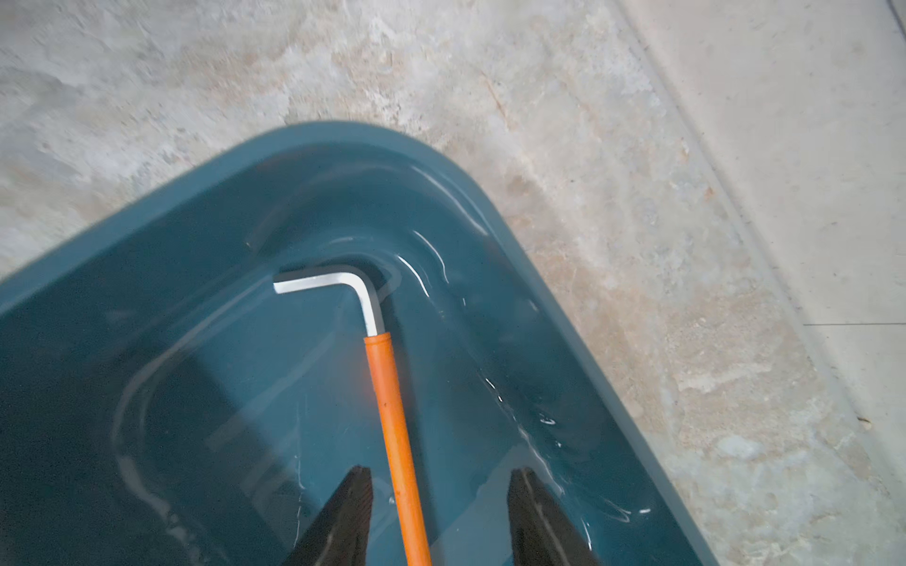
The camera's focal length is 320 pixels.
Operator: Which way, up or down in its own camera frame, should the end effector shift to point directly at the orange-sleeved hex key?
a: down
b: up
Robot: b: up
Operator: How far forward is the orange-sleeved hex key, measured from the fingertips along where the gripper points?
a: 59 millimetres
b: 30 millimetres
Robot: a: 59 millimetres
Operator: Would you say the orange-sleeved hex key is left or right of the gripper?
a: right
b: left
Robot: b: left
